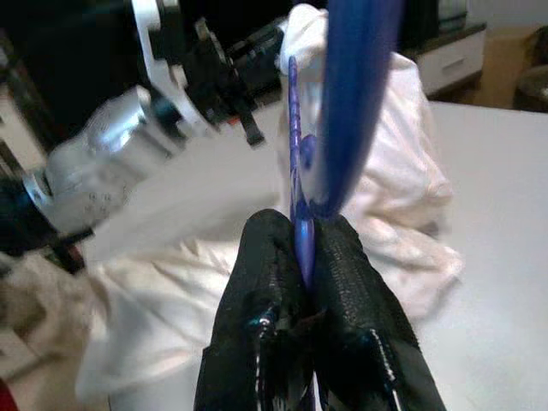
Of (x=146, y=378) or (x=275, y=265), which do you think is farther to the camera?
(x=146, y=378)

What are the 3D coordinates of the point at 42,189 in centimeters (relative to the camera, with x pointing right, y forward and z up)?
(-18.4, 27.4, 1.1)

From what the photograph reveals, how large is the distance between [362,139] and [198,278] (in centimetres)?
33.4

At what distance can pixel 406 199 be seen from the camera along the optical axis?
0.319 meters

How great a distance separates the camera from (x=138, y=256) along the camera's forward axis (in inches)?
17.29

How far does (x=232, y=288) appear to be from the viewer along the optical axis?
6.5 centimetres

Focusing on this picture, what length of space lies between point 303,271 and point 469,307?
0.838 feet

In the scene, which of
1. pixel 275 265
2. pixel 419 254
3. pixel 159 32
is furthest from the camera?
pixel 419 254

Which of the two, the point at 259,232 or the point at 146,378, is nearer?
the point at 259,232

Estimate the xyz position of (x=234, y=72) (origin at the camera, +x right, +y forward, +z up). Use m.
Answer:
(-0.033, 0.279, 0.105)

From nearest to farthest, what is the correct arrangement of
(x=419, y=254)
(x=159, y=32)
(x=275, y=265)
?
(x=275, y=265) < (x=159, y=32) < (x=419, y=254)

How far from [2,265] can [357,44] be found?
33.8 cm

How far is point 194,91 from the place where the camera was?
27.3 centimetres

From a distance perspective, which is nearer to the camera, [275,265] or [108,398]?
[275,265]

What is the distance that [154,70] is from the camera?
0.244 meters

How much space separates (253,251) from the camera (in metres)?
0.071

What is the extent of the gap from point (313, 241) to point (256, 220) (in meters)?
0.014

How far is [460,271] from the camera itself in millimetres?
302

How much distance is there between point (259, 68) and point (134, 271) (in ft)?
0.893

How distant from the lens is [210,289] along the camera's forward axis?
35.2 centimetres

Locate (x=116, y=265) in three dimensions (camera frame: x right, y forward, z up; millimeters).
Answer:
(-195, 428, -76)

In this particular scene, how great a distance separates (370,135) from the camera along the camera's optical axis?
0.068 metres
